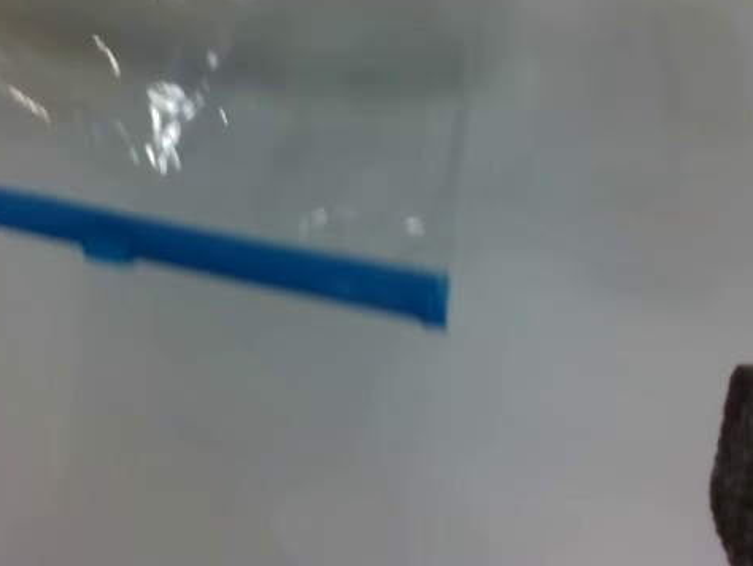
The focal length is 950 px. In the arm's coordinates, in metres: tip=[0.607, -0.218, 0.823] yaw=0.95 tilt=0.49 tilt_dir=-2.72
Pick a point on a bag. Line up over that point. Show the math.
Bag: at (329, 43)
Spot straight below the gripper: (529, 257)
Error right in the picture ~ -0.050 m
Error up in the picture ~ 0.049 m
Picture right, in the arm's axes = (cos(yaw), sin(yaw)) = (cos(0.95), sin(0.95)) = (0.582, 0.813)
Picture up, in the arm's axes = (-sin(yaw), cos(yaw)) = (-0.813, 0.582)
Move = error right * picture right + error up * picture up = -0.050 * (0.582, 0.813) + 0.049 * (-0.813, 0.582) = (-0.069, -0.012) m
Target = tip + move = (0.607, -0.218) + (-0.069, -0.012) = (0.538, -0.230) m
Distance to move = sqrt((-0.069)**2 + (-0.012)**2) = 0.070 m
Lined up to begin with (within 0.02 m)? 0.070 >= 0.02, so no
